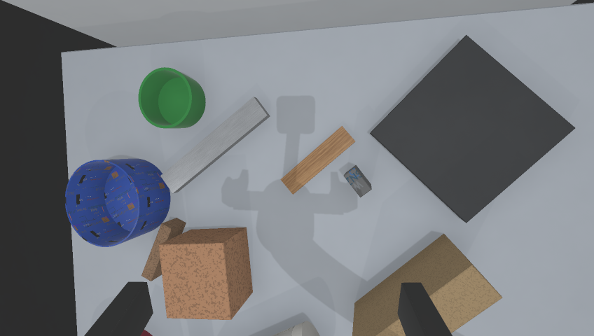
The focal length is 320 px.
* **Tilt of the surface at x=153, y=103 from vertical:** 4 degrees
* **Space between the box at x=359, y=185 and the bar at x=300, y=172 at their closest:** 2.3 cm
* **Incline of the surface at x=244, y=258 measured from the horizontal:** 90 degrees
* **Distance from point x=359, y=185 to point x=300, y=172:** 9.4 cm
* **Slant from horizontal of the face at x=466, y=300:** 0 degrees
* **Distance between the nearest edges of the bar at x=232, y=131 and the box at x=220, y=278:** 5.9 cm
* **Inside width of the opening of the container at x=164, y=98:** 7.3 cm
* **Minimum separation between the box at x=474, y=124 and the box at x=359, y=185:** 4.1 cm
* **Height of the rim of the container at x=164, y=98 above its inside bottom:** 3.5 cm
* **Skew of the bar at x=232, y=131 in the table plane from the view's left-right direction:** 37 degrees
